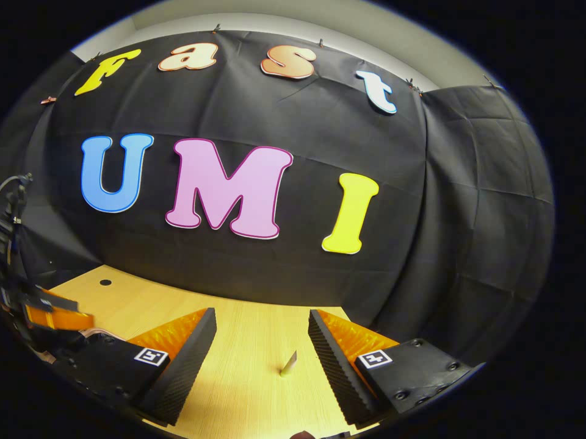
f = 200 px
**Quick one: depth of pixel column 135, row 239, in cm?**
51.6 cm.

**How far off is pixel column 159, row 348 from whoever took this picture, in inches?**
2.4 in.

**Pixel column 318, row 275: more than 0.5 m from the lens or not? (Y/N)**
Y.

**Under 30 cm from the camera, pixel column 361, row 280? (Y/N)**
N.

